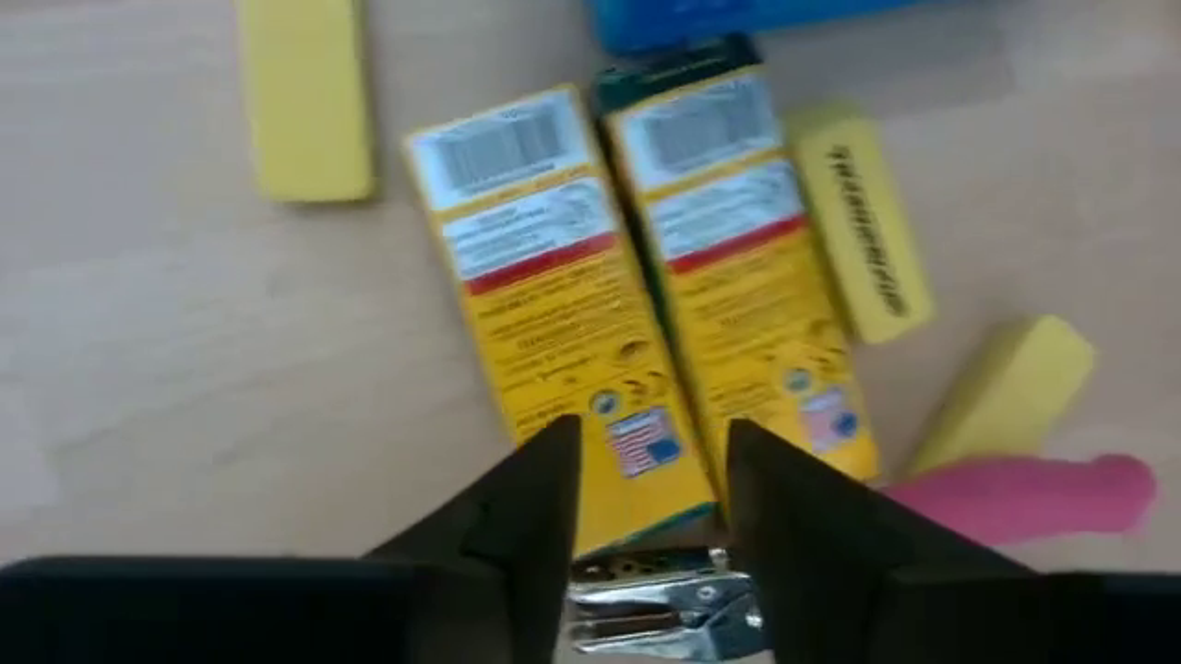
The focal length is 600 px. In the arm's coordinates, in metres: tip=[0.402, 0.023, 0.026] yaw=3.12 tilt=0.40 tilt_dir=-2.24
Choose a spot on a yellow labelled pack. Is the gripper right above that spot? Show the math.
Yellow labelled pack: pixel (506, 165)
Going straight down, the gripper lands at: (623, 425)
Offset right in the image ≈ -0.024 m
Offset up in the image ≈ 0.053 m
Image right, in the arm's axes = (cos(yaw), sin(yaw)) = (cos(3.12), sin(3.12)) = (-1.000, 0.022)
Image up, in the arm's axes = (-sin(yaw), cos(yaw)) = (-0.022, -1.000)
Move = offset right * image right + offset up * image up = -0.024 * (-1.000, 0.022) + 0.053 * (-0.022, -1.000) = (0.023, -0.054) m
Target = tip + move = (0.402, 0.023) + (0.023, -0.054) = (0.425, -0.031) m
Length of the move = sqrt(0.023^2 + (-0.054)^2) = 0.059 m
Lined up (within 0.02 m)? 0.059 >= 0.02, so no
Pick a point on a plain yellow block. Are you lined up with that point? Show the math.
Plain yellow block: pixel (1015, 390)
Going straight down, the gripper lands at: (623, 425)
Offset right in the image ≈ 0.103 m
Offset up in the image ≈ 0.004 m
Image right, in the arm's axes = (cos(yaw), sin(yaw)) = (cos(3.12), sin(3.12)) = (-1.000, 0.022)
Image up, in the arm's axes = (-sin(yaw), cos(yaw)) = (-0.022, -1.000)
Move = offset right * image right + offset up * image up = 0.103 * (-1.000, 0.022) + 0.004 * (-0.022, -1.000) = (-0.103, -0.002) m
Target = tip + move = (0.402, 0.023) + (-0.103, -0.002) = (0.299, 0.021) m
Length of the move = sqrt((-0.103)^2 + (-0.002)^2) = 0.103 m
Lined up (within 0.02 m)? 0.103 >= 0.02, so no
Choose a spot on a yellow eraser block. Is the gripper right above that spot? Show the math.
Yellow eraser block: pixel (301, 34)
Going straight down, the gripper lands at: (623, 425)
Offset right in the image ≈ -0.064 m
Offset up in the image ≈ 0.079 m
Image right, in the arm's axes = (cos(yaw), sin(yaw)) = (cos(3.12), sin(3.12)) = (-1.000, 0.022)
Image up, in the arm's axes = (-sin(yaw), cos(yaw)) = (-0.022, -1.000)
Move = offset right * image right + offset up * image up = -0.064 * (-1.000, 0.022) + 0.079 * (-0.022, -1.000) = (0.062, -0.080) m
Target = tip + move = (0.402, 0.023) + (0.062, -0.080) = (0.464, -0.057) m
Length of the move = sqrt(0.062^2 + (-0.080)^2) = 0.101 m
Lined up (within 0.02 m)? 0.101 >= 0.02, so no
